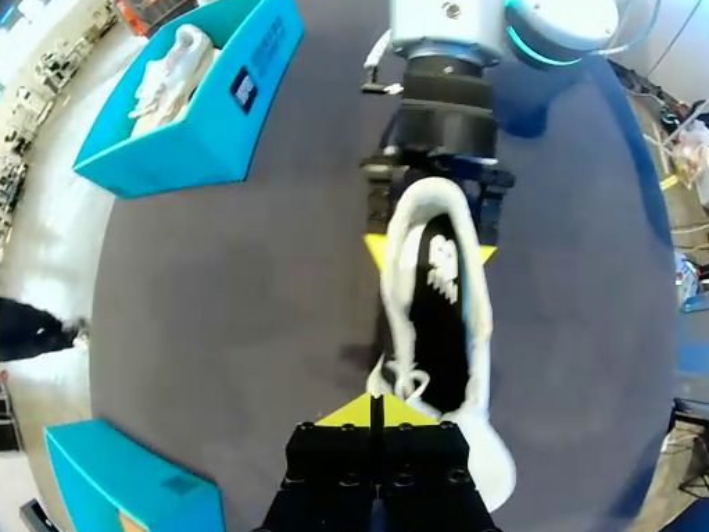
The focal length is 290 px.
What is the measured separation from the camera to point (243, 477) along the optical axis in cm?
27.6

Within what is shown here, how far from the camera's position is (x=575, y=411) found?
9.18 inches

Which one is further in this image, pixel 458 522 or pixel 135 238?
pixel 135 238

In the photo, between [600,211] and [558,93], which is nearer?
[600,211]

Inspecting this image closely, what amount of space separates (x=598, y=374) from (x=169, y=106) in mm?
731

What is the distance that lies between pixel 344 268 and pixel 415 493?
0.27 metres

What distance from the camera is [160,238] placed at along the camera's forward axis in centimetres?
37.4

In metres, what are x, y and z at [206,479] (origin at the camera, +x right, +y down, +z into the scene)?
(-0.210, 0.282, 0.281)

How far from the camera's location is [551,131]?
0.31 m

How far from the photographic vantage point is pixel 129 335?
0.35 metres

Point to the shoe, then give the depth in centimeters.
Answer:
(437, 303), 24.4 centimeters

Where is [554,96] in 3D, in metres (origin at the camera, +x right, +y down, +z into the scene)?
(0.304, -0.275, 0.324)

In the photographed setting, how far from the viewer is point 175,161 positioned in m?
0.31

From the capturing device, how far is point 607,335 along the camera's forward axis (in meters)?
0.24

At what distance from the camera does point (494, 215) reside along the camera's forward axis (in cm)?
23.7

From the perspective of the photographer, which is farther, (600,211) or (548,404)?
(600,211)

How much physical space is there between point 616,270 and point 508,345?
18.6cm

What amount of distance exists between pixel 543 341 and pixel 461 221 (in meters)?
0.17
